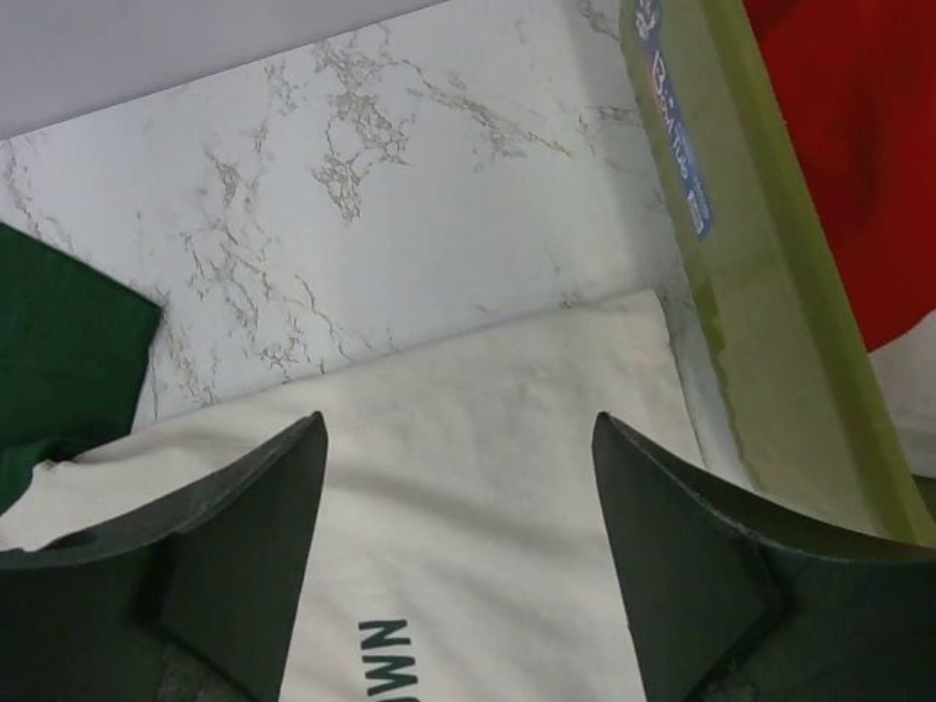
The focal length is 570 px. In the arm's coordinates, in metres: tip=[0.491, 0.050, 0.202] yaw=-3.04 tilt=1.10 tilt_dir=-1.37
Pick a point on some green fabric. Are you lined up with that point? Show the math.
Green fabric: at (76, 332)
Going straight down, the gripper lands at: (519, 459)
Offset right in the image ≈ -0.294 m
Offset up in the image ≈ 0.086 m
Image right, in the arm's axes = (cos(yaw), sin(yaw)) = (cos(-3.04), sin(-3.04)) = (-0.995, -0.101)
Image up, in the arm's axes = (-sin(yaw), cos(yaw)) = (0.101, -0.995)
Move = offset right × image right + offset up × image up = -0.294 × (-0.995, -0.101) + 0.086 × (0.101, -0.995) = (0.301, -0.056) m
Target = tip + move = (0.491, 0.050) + (0.301, -0.056) = (0.792, -0.006) m
Length of the move = √(0.301² + (-0.056)²) = 0.306 m
Lined up (within 0.02 m)? 0.306 ≥ 0.02, so no
